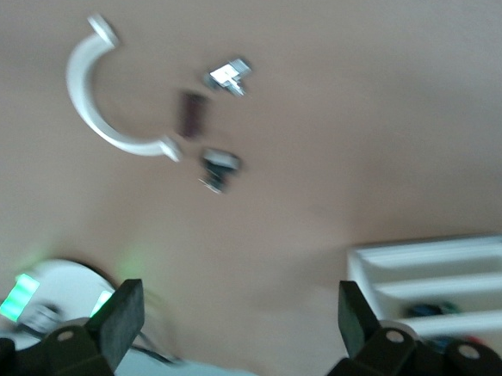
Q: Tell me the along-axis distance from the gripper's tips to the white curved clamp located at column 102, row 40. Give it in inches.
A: 10.6
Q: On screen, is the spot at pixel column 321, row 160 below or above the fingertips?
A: above
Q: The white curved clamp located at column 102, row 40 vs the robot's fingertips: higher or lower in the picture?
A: higher
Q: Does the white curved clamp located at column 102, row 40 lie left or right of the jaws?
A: left
